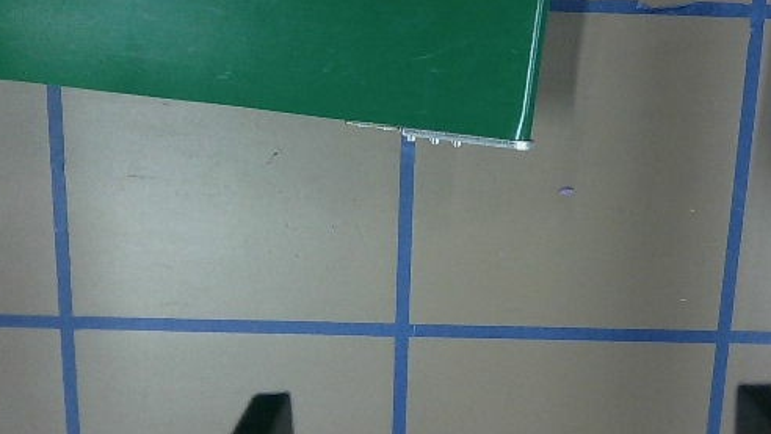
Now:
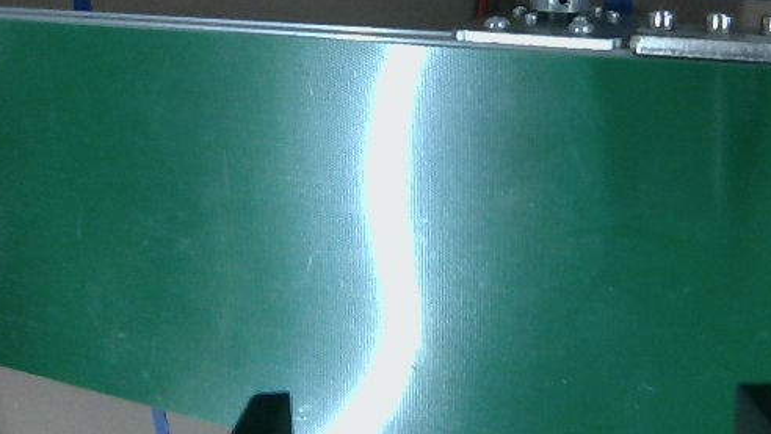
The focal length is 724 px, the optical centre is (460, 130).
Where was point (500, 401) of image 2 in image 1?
[352, 60]
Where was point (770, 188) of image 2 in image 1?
out of view
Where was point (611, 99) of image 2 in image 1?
out of view
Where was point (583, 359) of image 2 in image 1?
[398, 30]
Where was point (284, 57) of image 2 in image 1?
out of view
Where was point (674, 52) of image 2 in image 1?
out of view
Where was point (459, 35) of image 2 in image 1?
out of view
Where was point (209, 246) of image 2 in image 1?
out of view
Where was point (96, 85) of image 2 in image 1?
out of view
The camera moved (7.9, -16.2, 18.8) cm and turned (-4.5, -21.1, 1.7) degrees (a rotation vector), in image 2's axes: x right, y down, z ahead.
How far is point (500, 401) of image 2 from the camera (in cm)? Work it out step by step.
Same point in image 1: (352, 60)
Lens distortion: small
Corrected for the turn = (352, 60) rotated by (4.5, 21.1, -1.7) degrees = (619, -1)
Shift in y = -1 - 401 = -402 px
Pixels from centre = -1 - 130 = -131 px
Depth = (focal length × move down - pixels from centre × move ahead) / shift = (724 × (-16.2) - (-131) × 18.8) / (-402) = (-11728.8 - (-2462.8)) / (-402) = -9266 / (-402) = 23.0 cm
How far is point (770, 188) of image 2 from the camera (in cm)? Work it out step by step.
Same point in image 1: out of view, so can't triangulate
Depth by eye ≈ 18.8 cm
